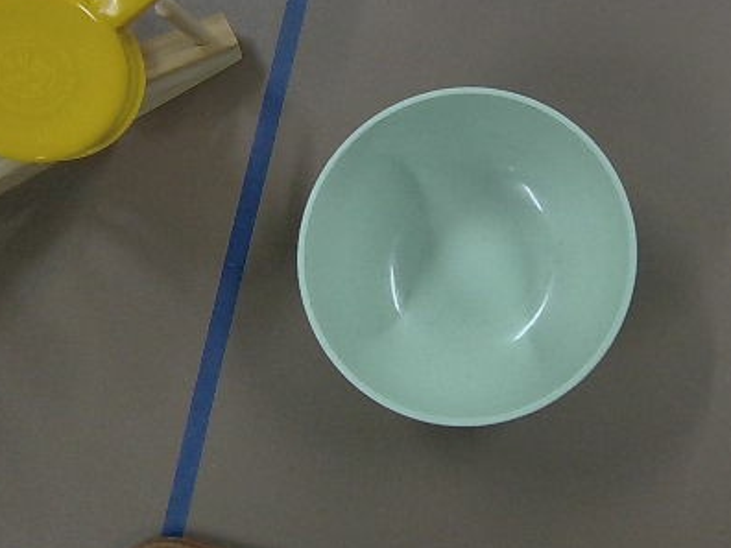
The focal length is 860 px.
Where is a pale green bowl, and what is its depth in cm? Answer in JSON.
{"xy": [466, 253], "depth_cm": 38.6}
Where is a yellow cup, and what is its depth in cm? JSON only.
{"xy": [35, 59], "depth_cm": 31.6}
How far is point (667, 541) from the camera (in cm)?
36.7
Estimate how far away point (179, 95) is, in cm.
41.5
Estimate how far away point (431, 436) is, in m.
0.381
